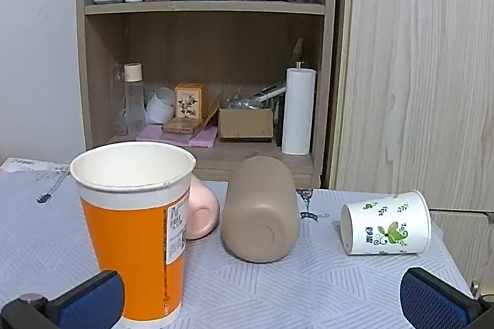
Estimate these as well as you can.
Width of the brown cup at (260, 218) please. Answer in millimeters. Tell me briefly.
Measured across, the brown cup at (260, 218) comes to 70 mm.
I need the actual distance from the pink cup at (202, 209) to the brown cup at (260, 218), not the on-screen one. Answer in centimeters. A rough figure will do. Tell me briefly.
Straight-line distance, the pink cup at (202, 209) to the brown cup at (260, 218): 7 cm.
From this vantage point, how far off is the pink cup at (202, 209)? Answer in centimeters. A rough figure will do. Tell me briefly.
Measured from the camera, the pink cup at (202, 209) is 43 cm away.
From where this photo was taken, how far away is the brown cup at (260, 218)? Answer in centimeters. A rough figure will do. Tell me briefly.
Relative to the camera, the brown cup at (260, 218) sits at a depth of 39 cm.
